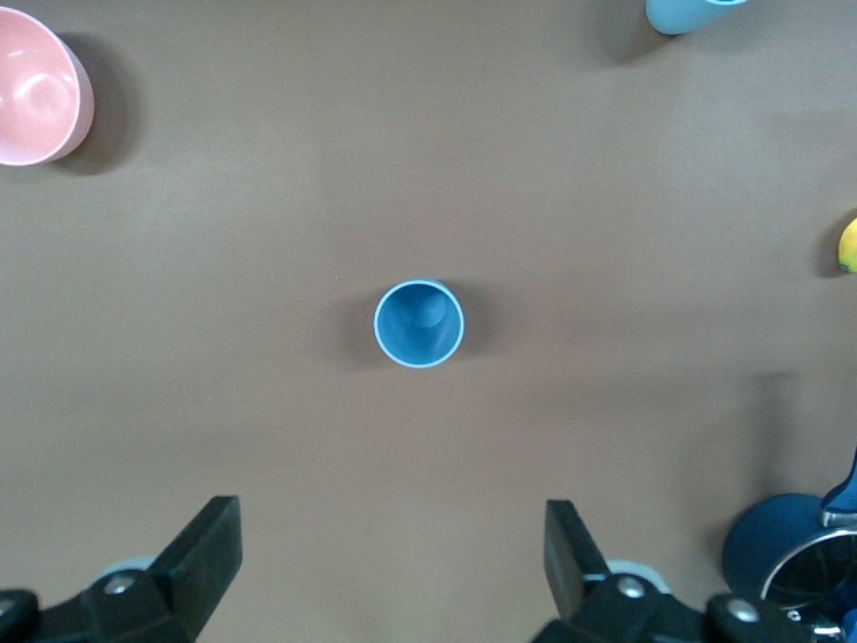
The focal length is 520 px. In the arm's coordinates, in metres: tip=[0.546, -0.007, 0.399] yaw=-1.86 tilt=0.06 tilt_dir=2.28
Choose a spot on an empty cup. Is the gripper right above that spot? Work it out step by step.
Empty cup: at (419, 323)
Going straight down, the gripper lands at: (429, 318)
Error right in the picture ≈ -0.011 m
Error up in the picture ≈ -0.005 m
Picture right, in the arm's axes = (cos(yaw), sin(yaw)) = (cos(-1.86), sin(-1.86)) = (-0.285, -0.958)
Picture up, in the arm's axes = (-sin(yaw), cos(yaw)) = (0.958, -0.285)
Move = error right × picture right + error up × picture up = -0.011 × (-0.285, -0.958) + (-0.005) × (0.958, -0.285) = (-0.002, 0.012) m
New position = tip + move = (0.546, -0.007) + (-0.002, 0.012) = (0.544, 0.005) m
Distance to move = √((-0.002)² + 0.012²) = 0.012 m
Lined up (within 0.02 m)? 0.012 < 0.02, so yes
